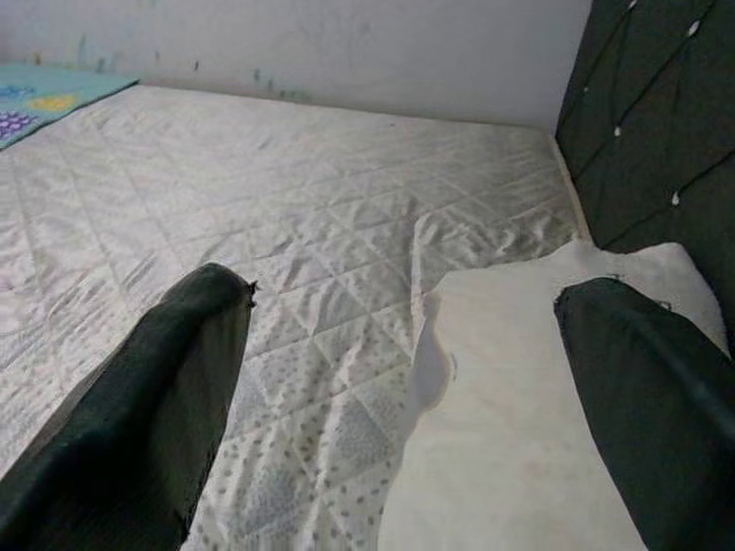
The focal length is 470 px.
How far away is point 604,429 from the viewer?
0.288ft

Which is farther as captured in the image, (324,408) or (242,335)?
(324,408)

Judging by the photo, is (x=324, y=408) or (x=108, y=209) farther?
(x=108, y=209)

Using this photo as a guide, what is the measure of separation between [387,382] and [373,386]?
0.060 ft

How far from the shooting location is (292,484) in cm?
47.3

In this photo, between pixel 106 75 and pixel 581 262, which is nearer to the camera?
pixel 581 262

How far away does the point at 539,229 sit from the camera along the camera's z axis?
862 millimetres

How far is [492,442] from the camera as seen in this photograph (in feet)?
1.155

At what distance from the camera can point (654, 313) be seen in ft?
0.264

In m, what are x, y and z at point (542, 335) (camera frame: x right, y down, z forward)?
(0.156, 0.056, 0.420)

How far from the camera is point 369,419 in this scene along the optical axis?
1.765 ft

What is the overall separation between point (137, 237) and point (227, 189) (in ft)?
0.672

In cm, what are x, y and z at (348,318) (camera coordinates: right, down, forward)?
(-2.6, 6.4, 66.1)

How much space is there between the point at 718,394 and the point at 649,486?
0.82 inches

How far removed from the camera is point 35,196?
87.1cm

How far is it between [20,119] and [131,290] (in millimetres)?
774

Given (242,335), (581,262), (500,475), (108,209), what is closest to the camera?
(242,335)

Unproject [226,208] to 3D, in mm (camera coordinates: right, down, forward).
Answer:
(-259, -118, 868)

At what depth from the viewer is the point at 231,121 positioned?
1.190 meters

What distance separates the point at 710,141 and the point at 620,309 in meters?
0.590

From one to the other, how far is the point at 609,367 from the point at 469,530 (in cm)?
27.3

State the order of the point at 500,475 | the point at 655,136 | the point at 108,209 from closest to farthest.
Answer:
the point at 500,475
the point at 655,136
the point at 108,209

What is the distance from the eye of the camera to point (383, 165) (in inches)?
40.81
